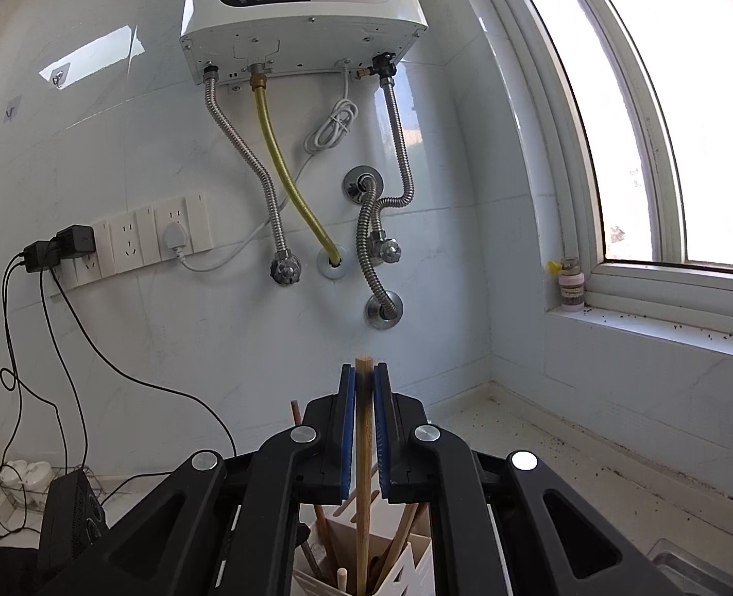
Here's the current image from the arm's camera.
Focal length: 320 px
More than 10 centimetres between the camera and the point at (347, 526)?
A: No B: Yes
B
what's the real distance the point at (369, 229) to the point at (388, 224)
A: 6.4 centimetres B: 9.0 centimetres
A
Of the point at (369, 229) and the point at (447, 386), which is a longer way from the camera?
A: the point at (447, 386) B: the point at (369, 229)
A
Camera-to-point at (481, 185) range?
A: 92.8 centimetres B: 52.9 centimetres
B
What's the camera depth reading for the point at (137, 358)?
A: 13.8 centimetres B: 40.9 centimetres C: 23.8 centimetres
B
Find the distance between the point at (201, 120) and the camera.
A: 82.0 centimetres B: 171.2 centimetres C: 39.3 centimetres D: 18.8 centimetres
C
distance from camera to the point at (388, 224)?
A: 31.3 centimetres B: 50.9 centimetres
B
